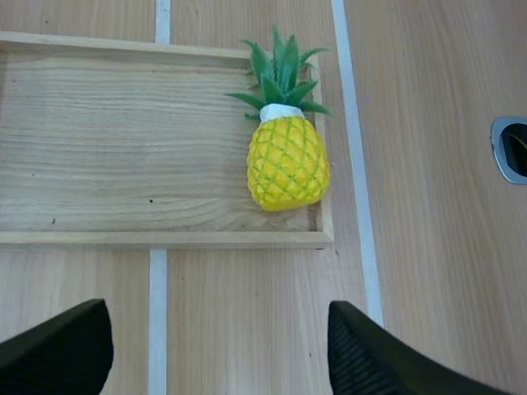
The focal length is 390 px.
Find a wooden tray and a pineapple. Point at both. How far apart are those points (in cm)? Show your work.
Wooden tray: pixel (96, 142), depth: about 29.4 cm
Pineapple: pixel (288, 168), depth: about 25.3 cm
Gap across the image: about 14.5 cm
Depth gap = 29.4 - 25.3 = 4.1 cm
Total distance = sqrt(gap across the image^2 + depth gap^2) = sqrt(14.5^2 + 4.1^2) = 15.1 cm
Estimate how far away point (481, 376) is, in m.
0.31
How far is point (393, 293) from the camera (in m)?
0.31
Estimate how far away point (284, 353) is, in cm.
28.7
